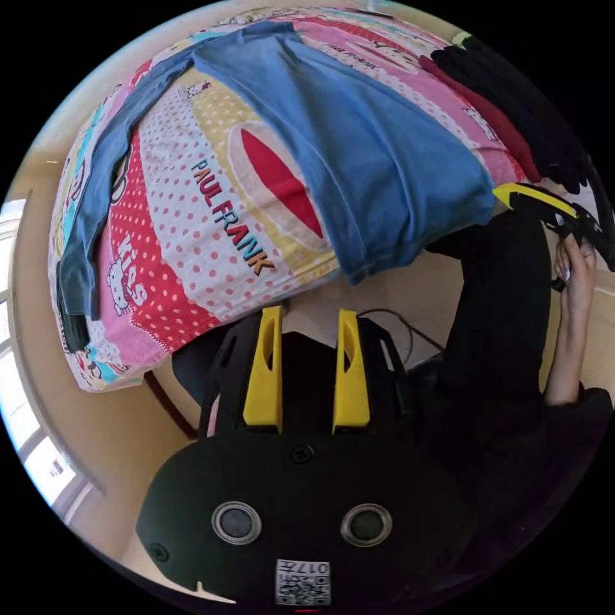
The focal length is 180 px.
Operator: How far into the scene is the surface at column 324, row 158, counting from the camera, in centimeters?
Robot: 13.6 centimeters
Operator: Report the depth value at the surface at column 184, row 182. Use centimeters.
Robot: 15.2 centimeters
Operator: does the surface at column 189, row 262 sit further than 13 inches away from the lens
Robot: No
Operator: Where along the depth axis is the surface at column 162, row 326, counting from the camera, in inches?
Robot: 7.9 inches
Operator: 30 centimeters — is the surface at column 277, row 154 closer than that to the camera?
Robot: Yes
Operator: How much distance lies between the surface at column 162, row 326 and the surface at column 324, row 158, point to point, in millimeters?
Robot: 283 millimeters
